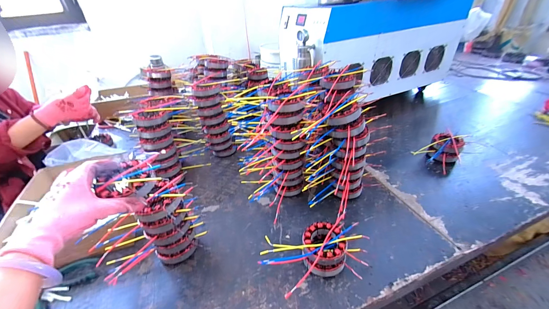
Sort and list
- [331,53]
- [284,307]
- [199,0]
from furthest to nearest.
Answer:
1. [199,0]
2. [331,53]
3. [284,307]

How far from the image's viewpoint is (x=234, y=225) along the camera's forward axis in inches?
22.54

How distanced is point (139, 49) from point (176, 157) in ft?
4.703

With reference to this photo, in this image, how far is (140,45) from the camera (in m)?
1.674

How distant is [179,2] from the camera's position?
1.595 m

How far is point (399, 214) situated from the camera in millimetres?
569

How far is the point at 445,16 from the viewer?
38.57 inches

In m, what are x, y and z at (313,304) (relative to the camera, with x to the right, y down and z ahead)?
(0.071, 0.274, 0.421)

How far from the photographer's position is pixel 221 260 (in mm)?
501

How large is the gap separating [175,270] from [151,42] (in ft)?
5.708

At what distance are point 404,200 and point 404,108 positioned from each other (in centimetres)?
62.4

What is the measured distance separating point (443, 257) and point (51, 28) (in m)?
2.250

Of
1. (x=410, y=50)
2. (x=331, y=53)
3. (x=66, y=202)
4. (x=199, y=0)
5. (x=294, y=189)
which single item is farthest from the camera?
(x=199, y=0)

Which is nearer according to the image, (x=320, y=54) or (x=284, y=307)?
(x=284, y=307)

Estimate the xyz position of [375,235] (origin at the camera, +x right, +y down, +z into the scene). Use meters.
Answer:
(0.230, 0.184, 0.526)

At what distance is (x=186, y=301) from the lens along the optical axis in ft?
1.437

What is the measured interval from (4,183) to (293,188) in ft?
3.114

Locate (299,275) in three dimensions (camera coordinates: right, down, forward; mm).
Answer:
(50, 244, 466)

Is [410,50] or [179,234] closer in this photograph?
[179,234]

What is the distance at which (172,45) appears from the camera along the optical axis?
1.708 meters

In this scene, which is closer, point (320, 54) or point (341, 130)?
point (341, 130)

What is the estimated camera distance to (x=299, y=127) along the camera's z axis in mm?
530

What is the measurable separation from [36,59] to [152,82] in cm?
125.3
